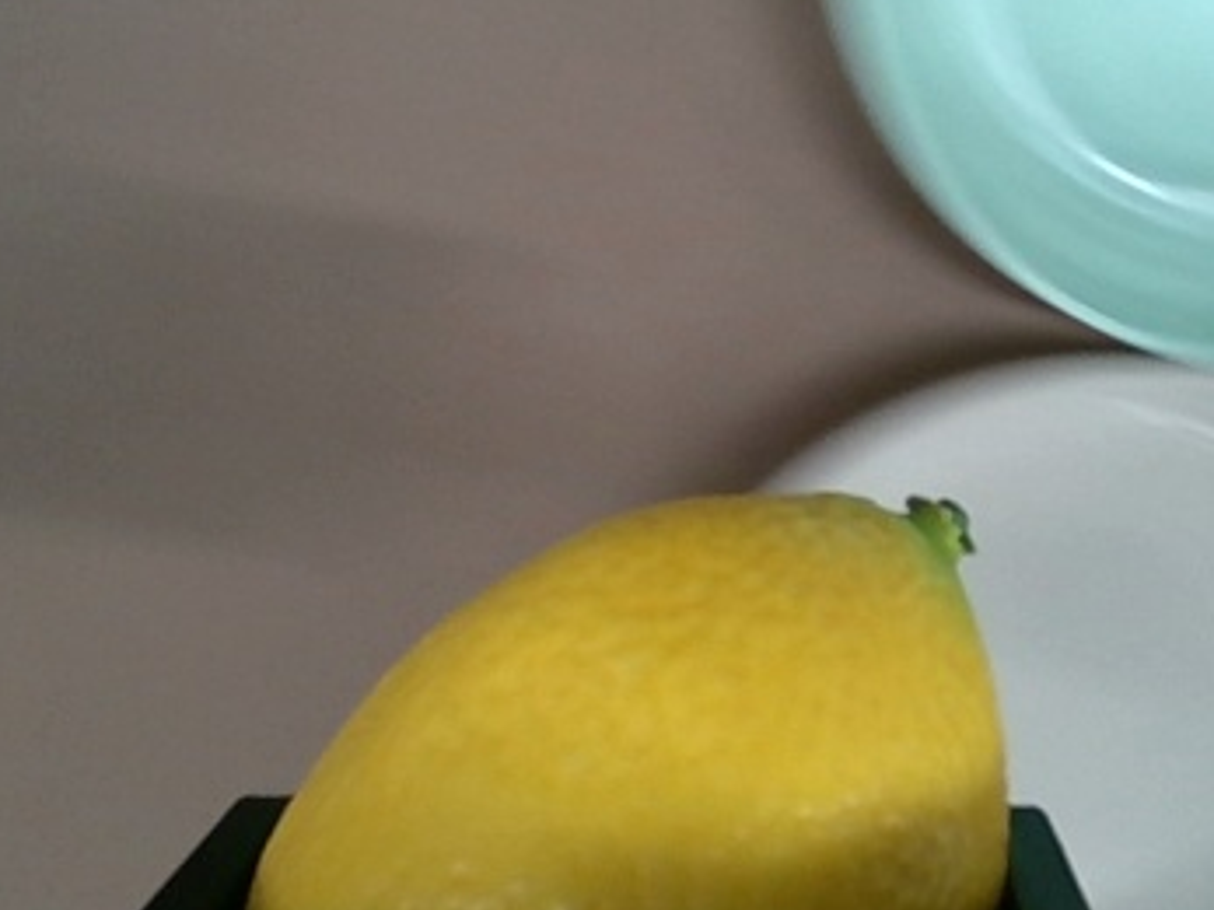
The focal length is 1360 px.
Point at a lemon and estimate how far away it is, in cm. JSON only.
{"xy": [624, 894], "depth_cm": 11.8}
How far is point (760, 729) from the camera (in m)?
0.127
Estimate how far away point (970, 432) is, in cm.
30.0
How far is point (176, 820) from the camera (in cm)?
31.2
